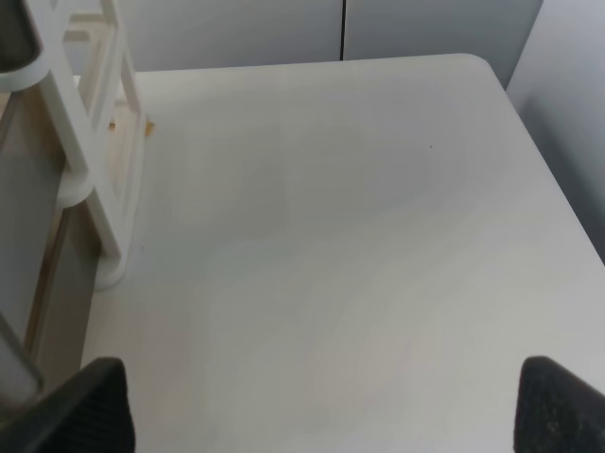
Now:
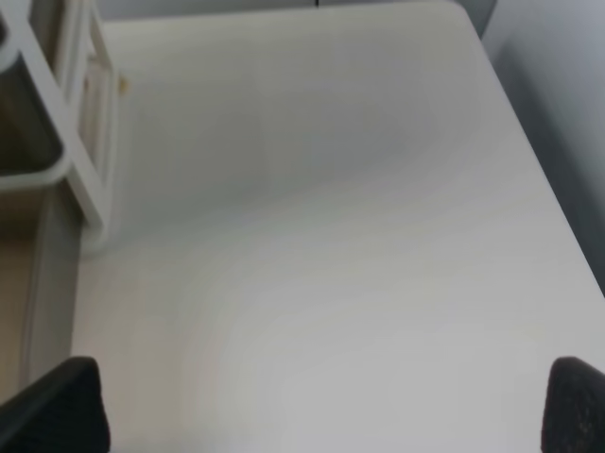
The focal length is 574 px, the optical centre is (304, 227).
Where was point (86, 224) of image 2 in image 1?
[103, 254]
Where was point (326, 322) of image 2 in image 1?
[349, 361]
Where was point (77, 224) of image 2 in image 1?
[94, 255]
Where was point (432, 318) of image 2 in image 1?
[462, 360]
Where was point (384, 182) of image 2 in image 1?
[409, 221]
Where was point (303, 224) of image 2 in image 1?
[326, 261]
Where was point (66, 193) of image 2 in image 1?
[87, 222]
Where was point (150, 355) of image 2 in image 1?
[163, 391]
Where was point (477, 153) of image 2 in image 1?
[505, 194]
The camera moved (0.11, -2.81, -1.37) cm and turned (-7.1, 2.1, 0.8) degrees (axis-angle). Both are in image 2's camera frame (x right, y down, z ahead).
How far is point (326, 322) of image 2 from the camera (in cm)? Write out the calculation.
Same point in image 1: (349, 361)
Lens distortion: small
Without the rotation = (349, 361) rotated by (7.1, -2.1, -0.8) degrees = (328, 287)
Parallax in y = 287 − 322 = -35 px
Pixels from centre = 287 − 227 = 60 px
Depth = (focal length × move down − pixels from centre × move ahead) / parallax = (574 × (-2.81) − 60 × (-1.37)) / (-35) = (-1612.94 − (-82.2)) / (-35) = -1530.74 / (-35) = 43.7 cm
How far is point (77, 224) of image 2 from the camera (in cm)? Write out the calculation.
Same point in image 1: (94, 255)
Lens distortion: small
Without the rotation = (94, 255) rotated by (7.1, -2.1, -0.8) degrees = (69, 187)
Parallax in y = 187 − 224 = -37 px
Pixels from centre = 187 − 227 = -40 px
Depth = (focal length × move down − pixels from centre × move ahead) / parallax = (574 × (-2.81) − (-40) × (-1.37)) / (-37) = (-1612.94 − 54.8) / (-37) = -1667.74 / (-37) = 45.1 cm
